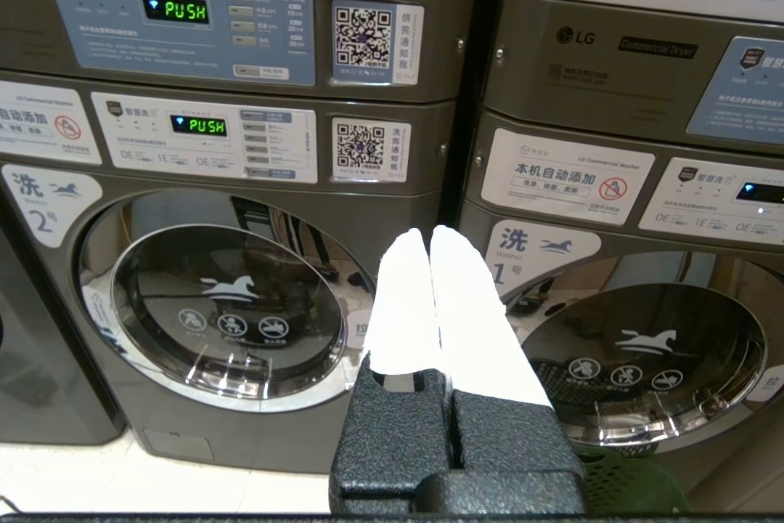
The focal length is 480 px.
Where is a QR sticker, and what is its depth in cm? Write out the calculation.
Pixel: (362, 24)
Opposite edges: (335, 36), (390, 39)
Apparent size = √((390 − 335)² + (39 − 36)²) = 55 px
True size ≈ 6.1 cm
Depth = focal length × true size / apparent size = 480 × 6.1 / 55 = 53.2 cm
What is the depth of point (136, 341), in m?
0.908
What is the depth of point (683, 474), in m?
1.050
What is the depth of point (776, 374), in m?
0.808
